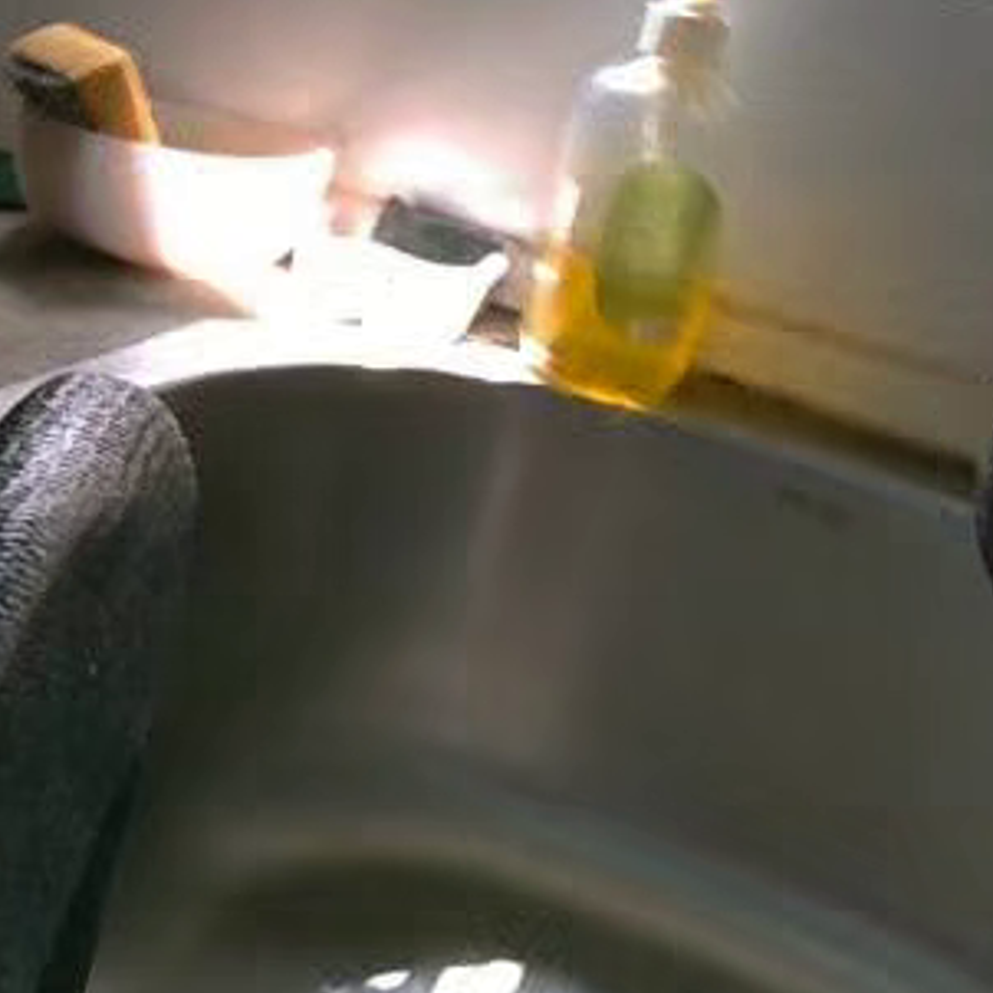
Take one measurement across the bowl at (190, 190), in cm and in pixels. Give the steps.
Real size ≈ 12.4 cm
Edge pixels: (18, 153), (323, 220)
Size in pixels = √((323 − 18)² + (220 − 153)²) = 312 px
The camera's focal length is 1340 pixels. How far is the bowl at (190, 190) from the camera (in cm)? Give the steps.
Distance = focal length × real size / size in pixels = 1340 × 12.4 / 312 = 53.3 cm
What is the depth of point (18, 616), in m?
0.068
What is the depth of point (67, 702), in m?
0.073
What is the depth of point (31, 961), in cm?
6.9
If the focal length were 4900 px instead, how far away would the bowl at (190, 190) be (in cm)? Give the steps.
Distance = focal length × real size / size in pixels = 4900 × 12.4 / 312 = 194.7 cm
